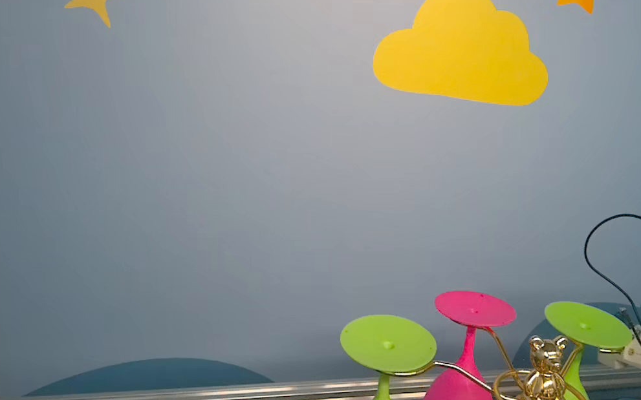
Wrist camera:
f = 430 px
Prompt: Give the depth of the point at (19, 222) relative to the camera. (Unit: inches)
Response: approximately 23.2 in

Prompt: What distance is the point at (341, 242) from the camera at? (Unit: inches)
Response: approximately 24.6 in

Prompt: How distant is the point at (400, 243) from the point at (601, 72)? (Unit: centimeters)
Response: approximately 37.5 cm

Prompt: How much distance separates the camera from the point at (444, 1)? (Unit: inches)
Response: approximately 22.1 in

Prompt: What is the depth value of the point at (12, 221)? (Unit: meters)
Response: approximately 0.588 m

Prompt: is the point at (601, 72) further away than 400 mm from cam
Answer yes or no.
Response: yes

